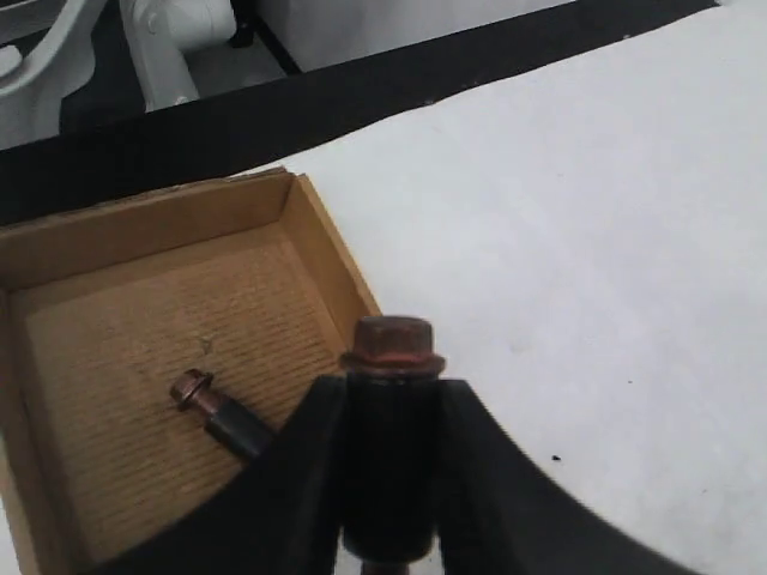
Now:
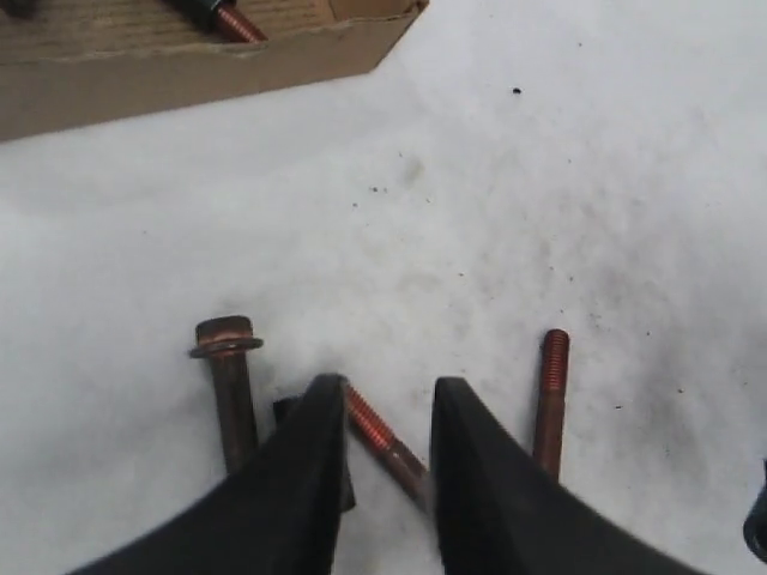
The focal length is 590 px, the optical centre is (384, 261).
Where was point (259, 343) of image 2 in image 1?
out of view
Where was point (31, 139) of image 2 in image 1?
out of view
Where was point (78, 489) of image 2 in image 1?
out of view
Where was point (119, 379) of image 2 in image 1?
out of view
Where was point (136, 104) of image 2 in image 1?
out of view
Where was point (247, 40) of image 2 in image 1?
hidden
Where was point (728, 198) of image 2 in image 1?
out of view
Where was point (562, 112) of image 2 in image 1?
[609, 462]
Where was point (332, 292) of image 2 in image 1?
out of view
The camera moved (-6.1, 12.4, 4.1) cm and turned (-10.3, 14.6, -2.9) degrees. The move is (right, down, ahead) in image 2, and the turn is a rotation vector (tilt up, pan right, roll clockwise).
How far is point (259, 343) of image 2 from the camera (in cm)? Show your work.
Match in image 1: out of view, so can't triangulate
Depth ~ 17.2 cm
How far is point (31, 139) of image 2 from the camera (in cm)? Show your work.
Match in image 1: out of view, so can't triangulate
Depth ~ 17.3 cm
